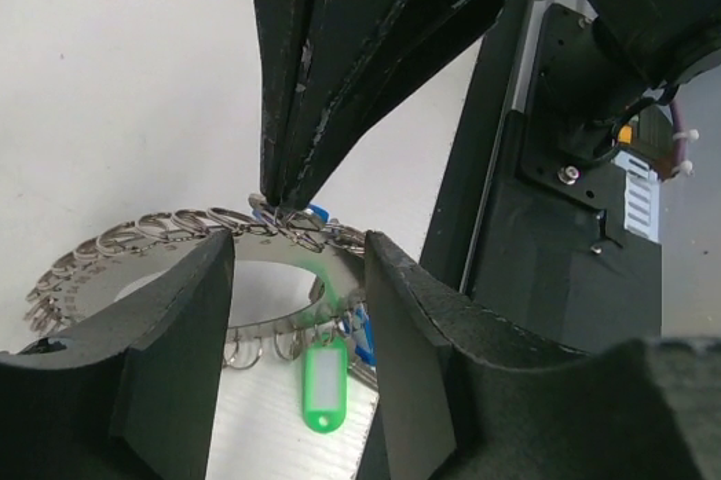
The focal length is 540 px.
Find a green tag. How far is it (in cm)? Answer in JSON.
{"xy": [325, 381], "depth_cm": 28.2}
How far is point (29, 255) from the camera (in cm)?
27.9
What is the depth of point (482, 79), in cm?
42.7
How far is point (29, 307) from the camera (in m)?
0.27
